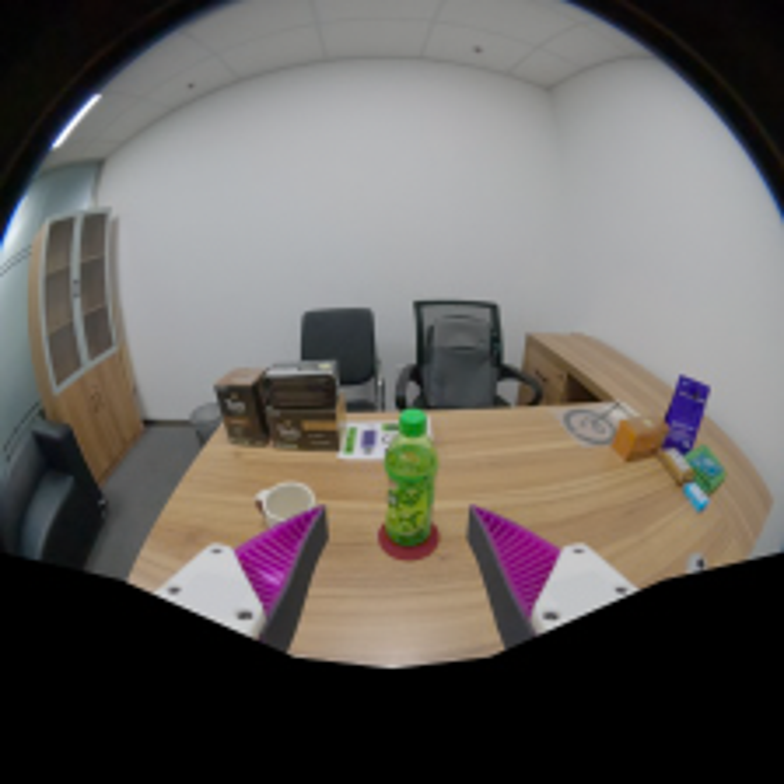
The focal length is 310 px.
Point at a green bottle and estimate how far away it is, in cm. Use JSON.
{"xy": [411, 484], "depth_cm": 33.5}
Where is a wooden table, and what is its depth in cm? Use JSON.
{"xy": [211, 509], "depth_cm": 43.3}
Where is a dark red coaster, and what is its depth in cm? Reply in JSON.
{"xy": [411, 554], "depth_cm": 37.8}
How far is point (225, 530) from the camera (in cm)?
39.7
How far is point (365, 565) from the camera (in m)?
0.36
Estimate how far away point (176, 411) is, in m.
1.91
